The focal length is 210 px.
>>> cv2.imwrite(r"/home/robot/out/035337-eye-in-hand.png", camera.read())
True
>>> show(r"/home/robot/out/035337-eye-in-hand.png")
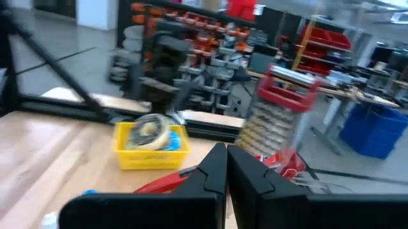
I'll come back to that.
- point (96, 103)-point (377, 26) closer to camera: Point (96, 103)
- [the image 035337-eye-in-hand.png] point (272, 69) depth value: 0.446 metres
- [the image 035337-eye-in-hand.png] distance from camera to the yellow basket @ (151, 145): 0.407 metres
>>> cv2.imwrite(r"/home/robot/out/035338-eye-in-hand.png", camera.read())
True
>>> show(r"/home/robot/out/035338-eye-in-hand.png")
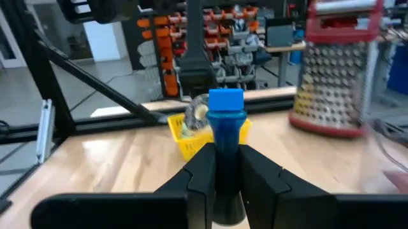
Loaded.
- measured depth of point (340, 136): 0.421 metres
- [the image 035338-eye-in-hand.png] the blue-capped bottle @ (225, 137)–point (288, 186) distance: 0.036 metres
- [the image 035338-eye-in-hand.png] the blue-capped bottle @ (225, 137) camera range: 0.092 metres
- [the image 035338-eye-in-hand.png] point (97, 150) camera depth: 0.463 metres
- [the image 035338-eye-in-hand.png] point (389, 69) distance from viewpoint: 2.552 metres
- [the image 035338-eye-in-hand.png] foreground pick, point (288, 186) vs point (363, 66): Point (288, 186)
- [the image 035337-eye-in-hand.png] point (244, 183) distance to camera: 0.071 metres
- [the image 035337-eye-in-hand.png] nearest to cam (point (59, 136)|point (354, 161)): Point (59, 136)
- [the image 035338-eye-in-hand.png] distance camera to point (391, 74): 2.561 metres
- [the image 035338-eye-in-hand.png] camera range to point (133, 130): 0.537 metres
